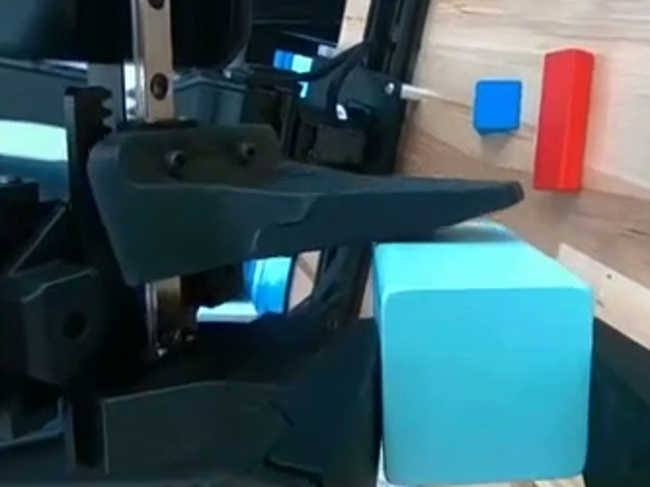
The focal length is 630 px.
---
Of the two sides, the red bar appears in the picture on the right.
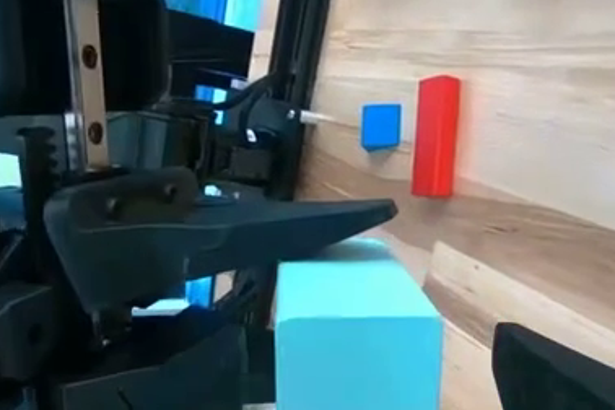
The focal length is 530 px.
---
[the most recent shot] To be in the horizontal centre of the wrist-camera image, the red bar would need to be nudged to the left.
